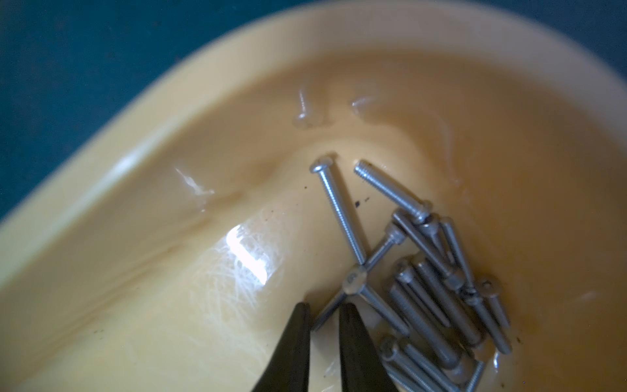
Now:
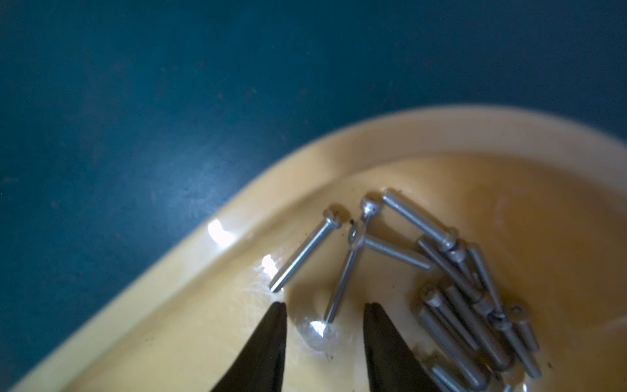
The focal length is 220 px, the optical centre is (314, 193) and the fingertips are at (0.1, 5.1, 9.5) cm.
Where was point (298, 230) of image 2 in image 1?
[262, 206]
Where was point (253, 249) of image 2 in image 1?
[212, 226]
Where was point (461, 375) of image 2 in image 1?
[433, 353]
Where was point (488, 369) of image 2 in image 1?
[459, 346]
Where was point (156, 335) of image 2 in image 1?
[105, 327]
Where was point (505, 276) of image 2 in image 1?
[476, 251]
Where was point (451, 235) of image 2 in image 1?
[425, 207]
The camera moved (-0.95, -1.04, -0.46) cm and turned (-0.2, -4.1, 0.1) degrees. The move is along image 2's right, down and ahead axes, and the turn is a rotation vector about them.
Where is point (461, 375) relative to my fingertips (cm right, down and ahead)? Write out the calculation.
Same point in image 1: (433, 353)
Lens distortion: small, but non-square pixels can throw off triangulation
Depth by eye ≈ 10.2 cm
Right of the camera ≈ 6.8 cm
Down from the camera ≈ 7.9 cm
From the fingertips = (right, down, depth) − fingertips = (6.8, 7.9, 10.2) − (0.1, 5.1, 9.5) = (6.7, 2.8, 0.7) cm
Would the fingertips close on that exact spot? no
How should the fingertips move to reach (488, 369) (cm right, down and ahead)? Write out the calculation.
Same point in image 1: (459, 346)
Lens distortion: small, but non-square pixels can throw off triangulation
Depth by eye ≈ 10.1 cm
Right of the camera ≈ 8.0 cm
Down from the camera ≈ 7.6 cm
From the fingertips = (right, down, depth) − fingertips = (8.0, 7.6, 10.1) − (0.1, 5.1, 9.5) = (7.9, 2.5, 0.6) cm
Would the fingertips close on that exact spot? no
